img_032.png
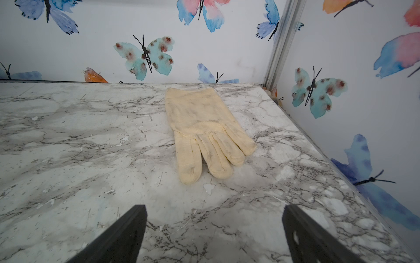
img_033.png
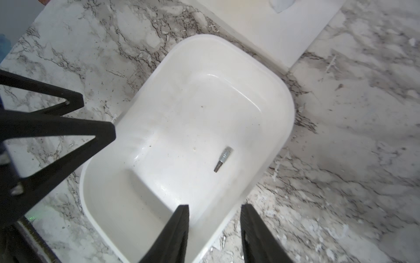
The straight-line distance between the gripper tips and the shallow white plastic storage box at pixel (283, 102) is 5.1 inches.
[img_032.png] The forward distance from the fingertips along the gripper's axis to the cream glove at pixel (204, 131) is 6.7 inches.
